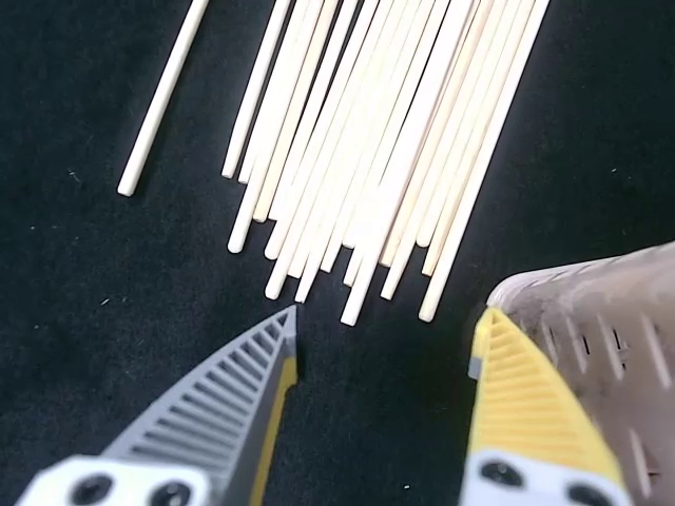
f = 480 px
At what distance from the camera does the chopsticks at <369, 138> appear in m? About 0.196 meters
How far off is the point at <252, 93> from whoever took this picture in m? About 0.200 meters
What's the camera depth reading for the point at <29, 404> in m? About 0.180 meters
